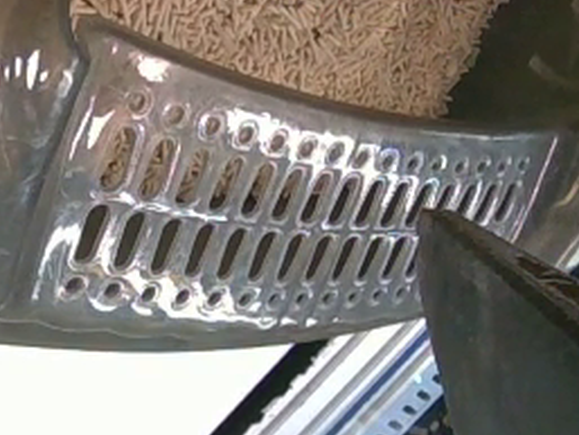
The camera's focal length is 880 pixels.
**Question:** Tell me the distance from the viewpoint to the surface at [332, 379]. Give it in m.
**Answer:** 0.426 metres

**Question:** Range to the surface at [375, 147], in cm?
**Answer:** 21.3 centimetres

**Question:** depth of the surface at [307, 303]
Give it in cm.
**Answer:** 22.5 centimetres

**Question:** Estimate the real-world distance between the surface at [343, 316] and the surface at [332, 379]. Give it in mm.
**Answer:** 194 millimetres

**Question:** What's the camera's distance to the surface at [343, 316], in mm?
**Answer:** 239 millimetres

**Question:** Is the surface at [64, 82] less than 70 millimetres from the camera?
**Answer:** nope

